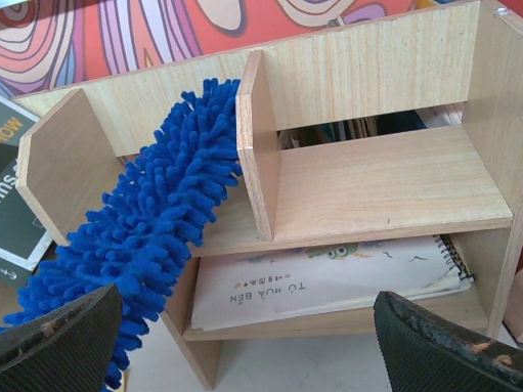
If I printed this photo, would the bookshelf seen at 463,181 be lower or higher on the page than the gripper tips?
The bookshelf seen at 463,181 is higher in the photo.

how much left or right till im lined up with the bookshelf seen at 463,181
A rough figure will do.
Just about 18cm to the right.

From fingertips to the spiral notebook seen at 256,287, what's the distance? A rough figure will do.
Estimated at 31cm.

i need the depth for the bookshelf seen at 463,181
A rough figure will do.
I'd say 33cm.

